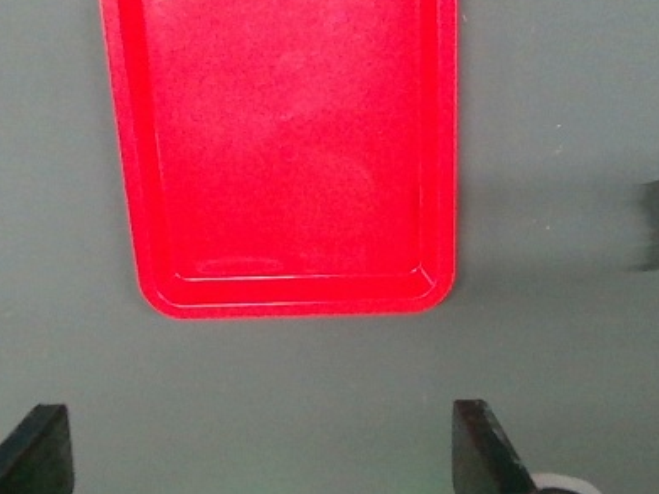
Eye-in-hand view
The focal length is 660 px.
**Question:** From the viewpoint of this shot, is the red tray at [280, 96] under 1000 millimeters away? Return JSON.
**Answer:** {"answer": true}

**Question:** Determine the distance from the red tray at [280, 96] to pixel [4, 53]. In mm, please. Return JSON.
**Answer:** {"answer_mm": 229}

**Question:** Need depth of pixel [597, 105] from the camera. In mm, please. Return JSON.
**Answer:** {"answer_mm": 518}

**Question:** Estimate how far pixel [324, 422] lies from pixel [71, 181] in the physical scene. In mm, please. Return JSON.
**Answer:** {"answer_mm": 316}

